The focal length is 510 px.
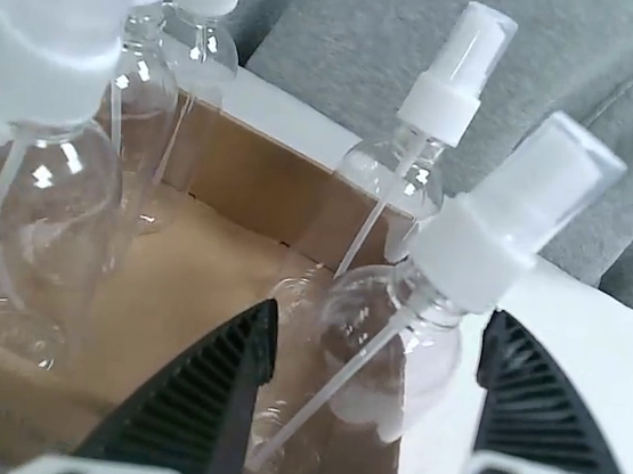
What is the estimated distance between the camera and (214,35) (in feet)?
0.65

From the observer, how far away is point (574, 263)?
40.7 centimetres

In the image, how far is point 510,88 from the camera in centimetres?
34.0

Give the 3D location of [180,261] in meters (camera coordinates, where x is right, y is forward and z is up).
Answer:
(-0.065, 0.245, -0.012)

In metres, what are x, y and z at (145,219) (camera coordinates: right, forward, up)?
(-0.082, 0.247, 0.008)

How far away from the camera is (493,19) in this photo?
160 millimetres

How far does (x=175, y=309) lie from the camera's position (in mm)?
228

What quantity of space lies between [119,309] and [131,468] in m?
0.15

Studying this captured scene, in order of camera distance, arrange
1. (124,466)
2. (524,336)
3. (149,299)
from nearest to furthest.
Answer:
(124,466) → (524,336) → (149,299)

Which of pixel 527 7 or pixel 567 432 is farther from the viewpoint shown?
pixel 527 7

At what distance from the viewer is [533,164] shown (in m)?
0.11

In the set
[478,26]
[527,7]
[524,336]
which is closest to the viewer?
[524,336]

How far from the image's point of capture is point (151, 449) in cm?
8.5

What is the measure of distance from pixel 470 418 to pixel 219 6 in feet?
0.74

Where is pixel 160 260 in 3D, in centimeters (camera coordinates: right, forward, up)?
(-7.3, 24.1, -1.1)

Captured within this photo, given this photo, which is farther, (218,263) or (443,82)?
(218,263)

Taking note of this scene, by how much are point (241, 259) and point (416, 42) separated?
0.682ft

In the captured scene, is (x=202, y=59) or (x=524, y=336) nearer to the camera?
(x=524, y=336)

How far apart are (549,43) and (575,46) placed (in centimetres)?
1.6

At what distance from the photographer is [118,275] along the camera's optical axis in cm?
22.6

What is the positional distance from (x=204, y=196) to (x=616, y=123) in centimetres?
28.0

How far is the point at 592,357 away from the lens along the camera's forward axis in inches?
13.83
